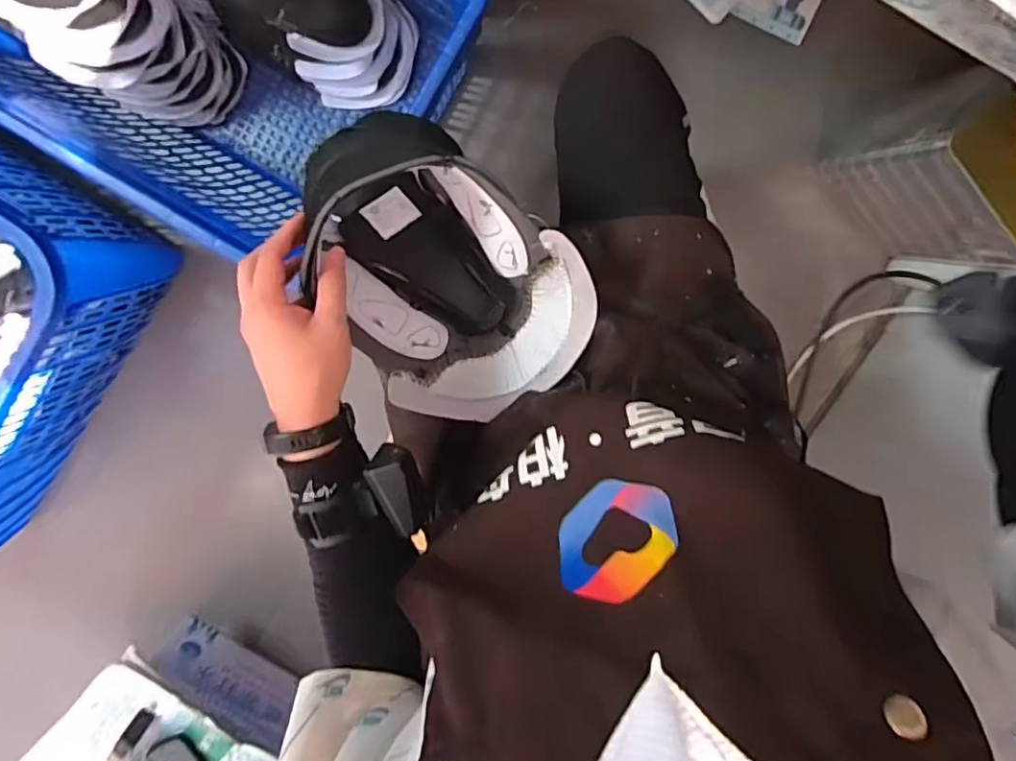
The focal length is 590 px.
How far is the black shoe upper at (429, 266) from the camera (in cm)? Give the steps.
Edge pixels: (311, 154), (548, 391)
Real size ≈ 29.0 cm
Size in the image = √((548 - 311)² + (391 - 154)²) = 335 px
Distance from the camera = focal length · real size / size in the image = 590 · 29.0 / 335 = 51.1 cm
